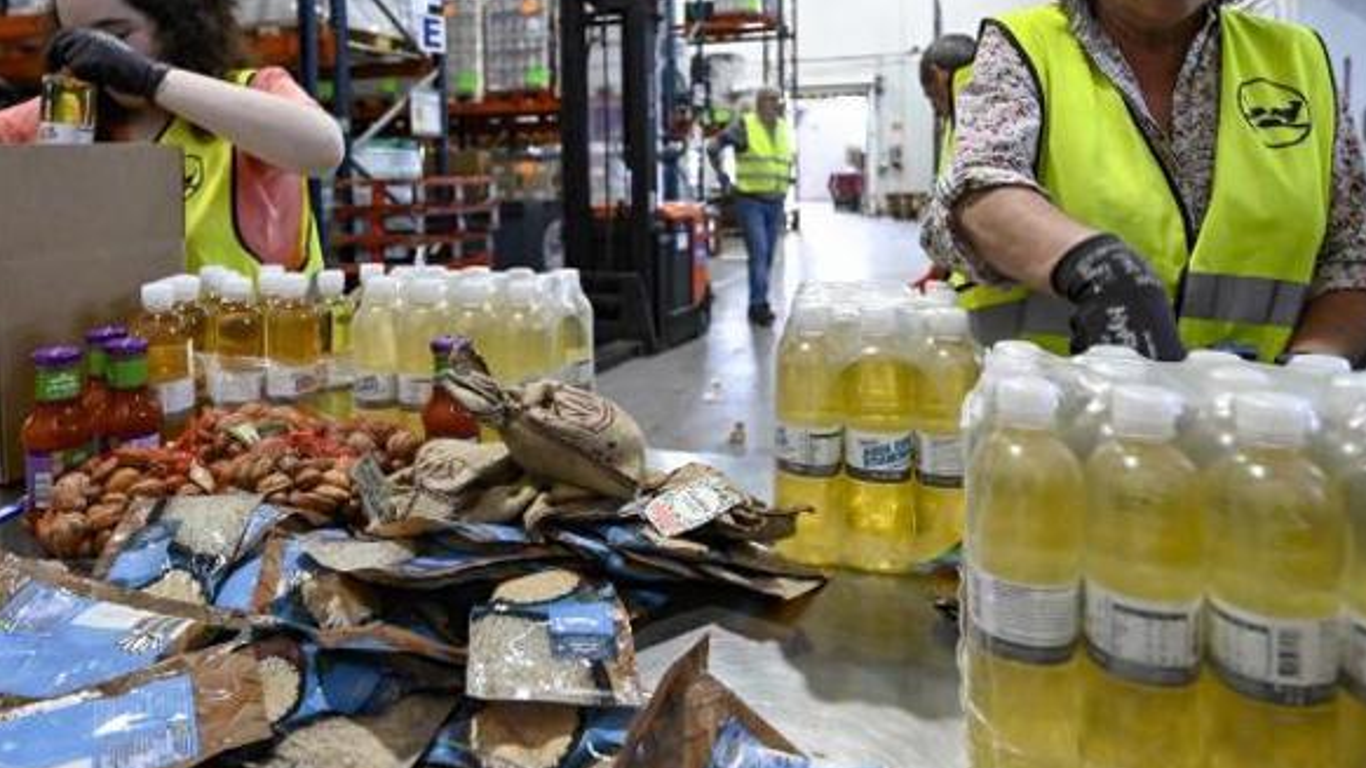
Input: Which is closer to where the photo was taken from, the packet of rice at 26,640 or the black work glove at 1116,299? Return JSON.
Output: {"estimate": "packet of rice"}
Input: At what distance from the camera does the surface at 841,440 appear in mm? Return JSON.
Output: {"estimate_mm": 909}
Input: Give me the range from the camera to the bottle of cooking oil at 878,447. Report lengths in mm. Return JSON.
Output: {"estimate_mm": 891}
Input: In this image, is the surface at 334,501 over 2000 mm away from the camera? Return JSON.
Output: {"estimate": false}
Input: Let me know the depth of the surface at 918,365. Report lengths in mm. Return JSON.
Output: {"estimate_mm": 939}
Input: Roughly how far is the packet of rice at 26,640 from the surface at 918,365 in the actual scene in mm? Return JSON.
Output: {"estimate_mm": 696}
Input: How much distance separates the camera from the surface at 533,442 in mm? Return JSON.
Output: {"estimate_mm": 859}
